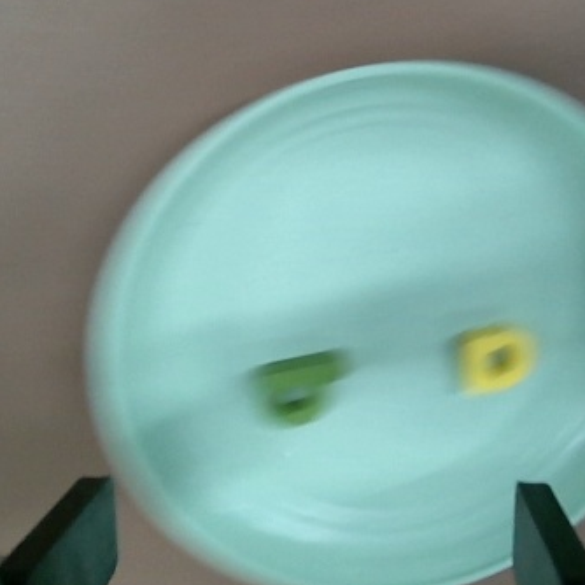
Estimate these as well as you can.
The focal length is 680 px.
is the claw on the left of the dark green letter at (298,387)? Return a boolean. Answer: false
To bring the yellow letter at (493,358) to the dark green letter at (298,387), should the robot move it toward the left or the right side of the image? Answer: left
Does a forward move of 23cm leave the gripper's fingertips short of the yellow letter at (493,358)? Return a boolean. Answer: false
